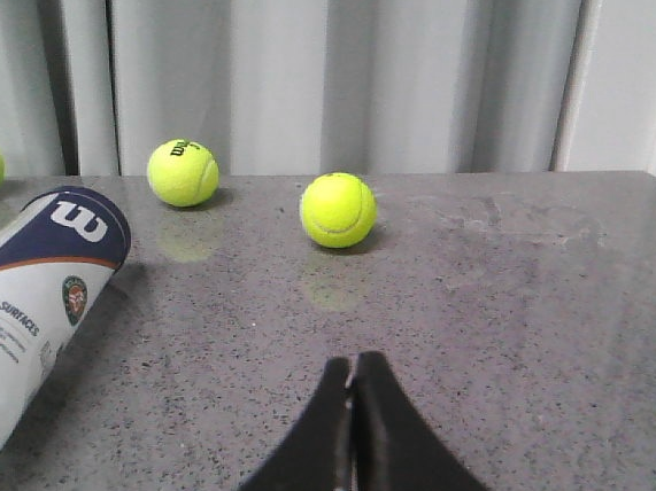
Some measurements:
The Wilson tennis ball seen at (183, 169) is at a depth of 549 millimeters.
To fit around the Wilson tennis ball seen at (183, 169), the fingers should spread 67 millimeters.
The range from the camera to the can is 339 millimeters.
